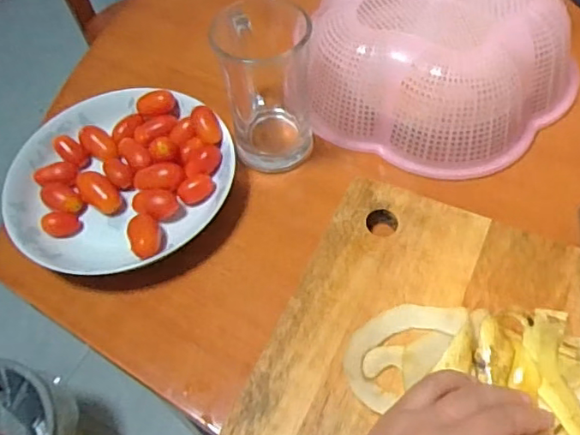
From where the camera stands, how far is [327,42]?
0.459m

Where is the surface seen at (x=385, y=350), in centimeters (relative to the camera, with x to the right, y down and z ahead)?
(6.3, 8.8, 36.9)

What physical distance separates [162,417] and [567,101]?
3.113 ft

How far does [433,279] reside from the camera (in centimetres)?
39.9

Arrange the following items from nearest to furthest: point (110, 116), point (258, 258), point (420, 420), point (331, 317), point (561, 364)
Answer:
point (420, 420) → point (561, 364) → point (331, 317) → point (258, 258) → point (110, 116)

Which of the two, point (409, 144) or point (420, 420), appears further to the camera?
point (409, 144)

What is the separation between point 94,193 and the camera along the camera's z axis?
0.454 meters

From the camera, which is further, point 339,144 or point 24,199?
point 339,144

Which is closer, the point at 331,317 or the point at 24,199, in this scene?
the point at 331,317

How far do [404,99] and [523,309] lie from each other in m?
0.185

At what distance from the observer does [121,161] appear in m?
0.474

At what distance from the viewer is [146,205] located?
45.1 centimetres

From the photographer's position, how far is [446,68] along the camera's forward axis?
1.398ft

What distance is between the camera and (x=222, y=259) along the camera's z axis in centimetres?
44.2

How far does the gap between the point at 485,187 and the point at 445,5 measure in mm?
159

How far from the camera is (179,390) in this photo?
1.266 ft

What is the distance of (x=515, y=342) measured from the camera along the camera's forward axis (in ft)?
1.143

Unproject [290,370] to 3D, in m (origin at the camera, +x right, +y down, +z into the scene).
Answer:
(0.001, 0.101, 0.370)

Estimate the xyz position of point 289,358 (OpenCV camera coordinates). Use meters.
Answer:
(-0.001, 0.094, 0.375)

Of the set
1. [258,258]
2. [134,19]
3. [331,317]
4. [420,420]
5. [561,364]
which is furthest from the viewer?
[134,19]

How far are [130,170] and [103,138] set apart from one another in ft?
0.158

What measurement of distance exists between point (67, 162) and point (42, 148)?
0.084 ft

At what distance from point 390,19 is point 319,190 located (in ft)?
0.515
